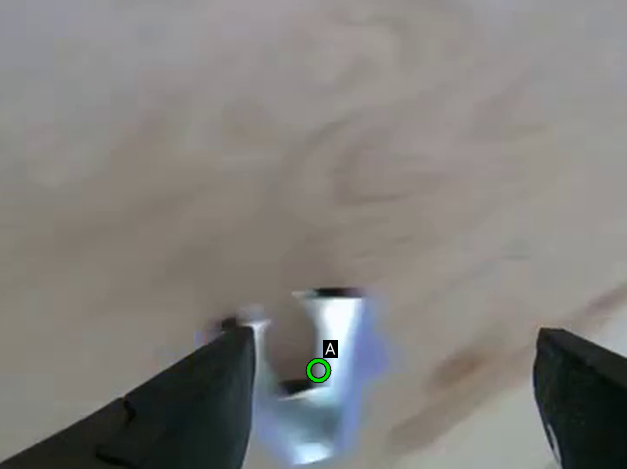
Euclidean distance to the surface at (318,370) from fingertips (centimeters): 5.3
